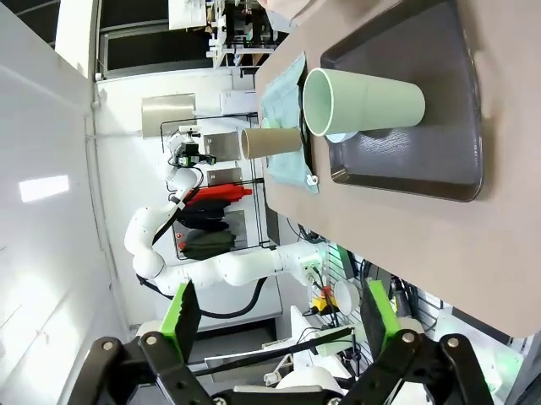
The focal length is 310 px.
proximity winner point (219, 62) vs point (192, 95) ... point (219, 62)
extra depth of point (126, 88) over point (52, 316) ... 5.2 feet
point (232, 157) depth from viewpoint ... 15.1 feet
